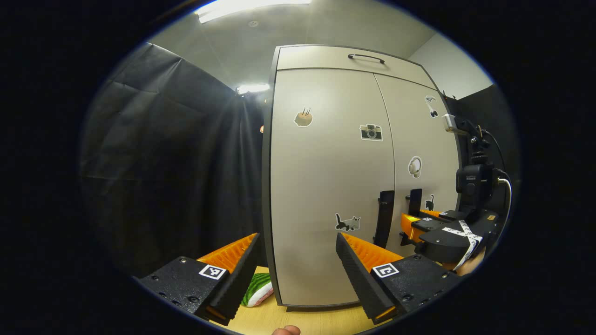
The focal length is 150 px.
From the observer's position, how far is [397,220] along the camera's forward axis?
0.847 feet

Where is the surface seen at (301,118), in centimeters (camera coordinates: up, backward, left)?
(11.8, -28.8, -0.9)

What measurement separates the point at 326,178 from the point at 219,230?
2.307 ft

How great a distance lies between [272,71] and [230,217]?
0.830 metres

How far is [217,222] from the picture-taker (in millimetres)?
664

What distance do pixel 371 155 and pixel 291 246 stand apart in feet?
0.889

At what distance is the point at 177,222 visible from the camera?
0.433m

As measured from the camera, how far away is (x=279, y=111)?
29.2 centimetres

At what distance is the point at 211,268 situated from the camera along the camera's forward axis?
6.2cm

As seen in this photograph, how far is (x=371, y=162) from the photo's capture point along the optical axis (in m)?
0.269

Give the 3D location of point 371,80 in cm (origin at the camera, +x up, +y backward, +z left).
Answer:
(25.9, -28.0, -18.8)

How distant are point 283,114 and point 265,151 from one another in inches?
3.86

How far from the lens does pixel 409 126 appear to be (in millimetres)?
260

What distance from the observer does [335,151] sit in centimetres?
27.8

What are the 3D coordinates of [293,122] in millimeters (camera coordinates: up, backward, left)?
(110, -289, 9)

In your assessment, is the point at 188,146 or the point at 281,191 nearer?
the point at 281,191

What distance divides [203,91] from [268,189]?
2.513ft

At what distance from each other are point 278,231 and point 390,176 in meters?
0.264

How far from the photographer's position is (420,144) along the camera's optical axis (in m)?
0.255

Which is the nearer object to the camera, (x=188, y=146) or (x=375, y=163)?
(x=375, y=163)

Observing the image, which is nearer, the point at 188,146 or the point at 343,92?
the point at 343,92
